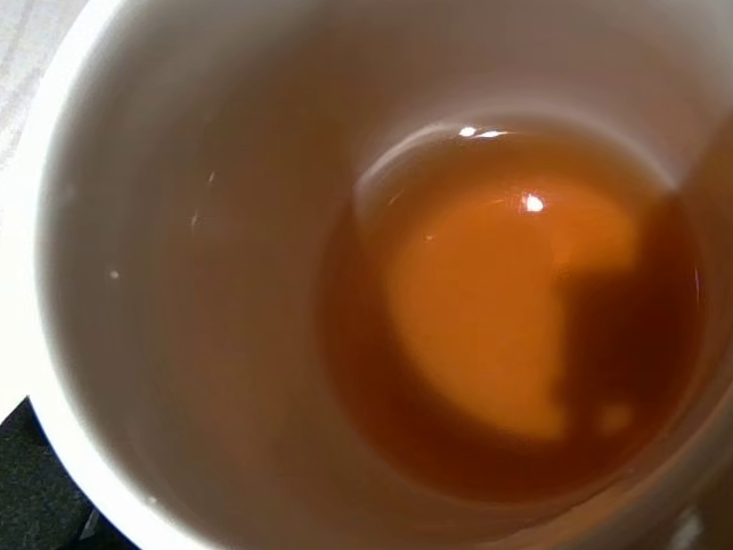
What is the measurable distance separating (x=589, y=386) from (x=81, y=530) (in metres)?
0.080

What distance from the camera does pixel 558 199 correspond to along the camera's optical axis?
0.128m

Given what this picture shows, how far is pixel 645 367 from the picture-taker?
119mm

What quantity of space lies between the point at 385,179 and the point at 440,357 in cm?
3.2

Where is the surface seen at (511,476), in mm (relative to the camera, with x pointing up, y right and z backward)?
(-33, 24, -122)

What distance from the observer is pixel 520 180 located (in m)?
0.129

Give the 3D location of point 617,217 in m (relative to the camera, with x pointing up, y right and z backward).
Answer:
(0.010, 0.043, -0.122)

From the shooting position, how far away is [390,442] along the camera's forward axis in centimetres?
12.3

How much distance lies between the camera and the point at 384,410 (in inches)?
4.91

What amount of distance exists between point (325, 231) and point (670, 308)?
59 millimetres

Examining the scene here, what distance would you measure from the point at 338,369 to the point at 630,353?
4.9cm

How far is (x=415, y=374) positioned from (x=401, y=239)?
24 mm

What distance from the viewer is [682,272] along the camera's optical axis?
0.388 feet

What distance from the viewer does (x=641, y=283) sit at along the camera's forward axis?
121 mm

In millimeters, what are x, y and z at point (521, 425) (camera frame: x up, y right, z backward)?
(-25, 26, -123)

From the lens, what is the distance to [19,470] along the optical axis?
7.9cm

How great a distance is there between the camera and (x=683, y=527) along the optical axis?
0.138 metres
